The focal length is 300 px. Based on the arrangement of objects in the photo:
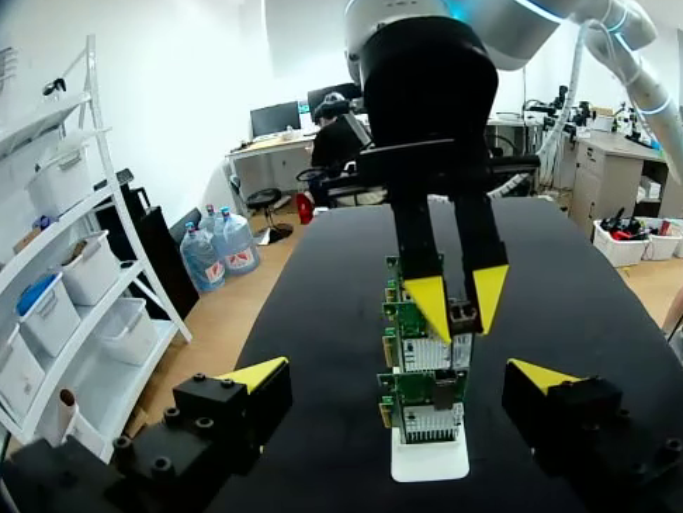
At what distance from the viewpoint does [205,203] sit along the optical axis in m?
2.468

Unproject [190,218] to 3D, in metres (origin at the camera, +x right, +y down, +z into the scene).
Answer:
(-1.255, -0.301, 2.197)

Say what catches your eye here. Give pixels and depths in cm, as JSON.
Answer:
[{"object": "small silver optical module", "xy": [464, 319], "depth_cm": 16.5}]

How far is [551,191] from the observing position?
2313 mm

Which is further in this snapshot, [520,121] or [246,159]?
[246,159]

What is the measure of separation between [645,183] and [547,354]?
234.3cm

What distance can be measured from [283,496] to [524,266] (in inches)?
21.09

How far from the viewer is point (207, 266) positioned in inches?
75.61

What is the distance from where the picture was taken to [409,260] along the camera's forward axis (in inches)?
6.89

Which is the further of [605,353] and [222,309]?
[222,309]

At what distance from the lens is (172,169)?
79.60 inches

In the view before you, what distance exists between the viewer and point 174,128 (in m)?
1.995

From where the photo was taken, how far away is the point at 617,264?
130.0cm

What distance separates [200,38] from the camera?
2018 mm

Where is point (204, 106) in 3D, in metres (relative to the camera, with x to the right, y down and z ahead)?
(-1.342, -1.364, 2.299)

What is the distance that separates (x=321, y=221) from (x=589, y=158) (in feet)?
6.274

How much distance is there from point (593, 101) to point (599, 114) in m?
0.423

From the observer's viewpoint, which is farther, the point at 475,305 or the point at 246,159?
the point at 246,159
